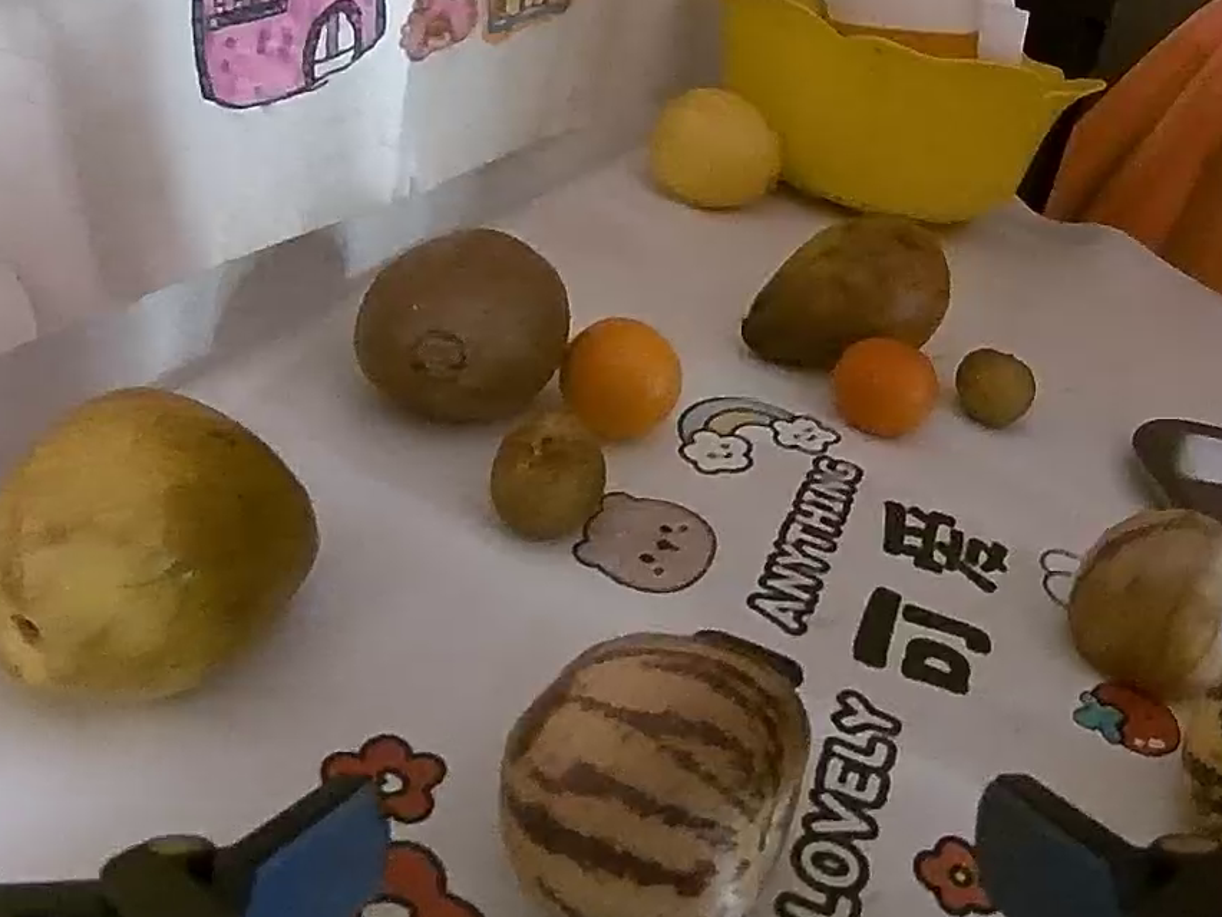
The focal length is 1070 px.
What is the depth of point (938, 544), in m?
0.292
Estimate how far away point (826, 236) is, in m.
0.353
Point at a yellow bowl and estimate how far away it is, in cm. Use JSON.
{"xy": [882, 115], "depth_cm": 47.2}
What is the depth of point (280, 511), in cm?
18.6
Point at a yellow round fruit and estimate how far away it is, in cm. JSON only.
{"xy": [714, 147], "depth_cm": 46.5}
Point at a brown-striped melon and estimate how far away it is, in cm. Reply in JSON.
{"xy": [653, 800], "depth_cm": 14.2}
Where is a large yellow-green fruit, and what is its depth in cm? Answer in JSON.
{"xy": [144, 540], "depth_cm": 15.4}
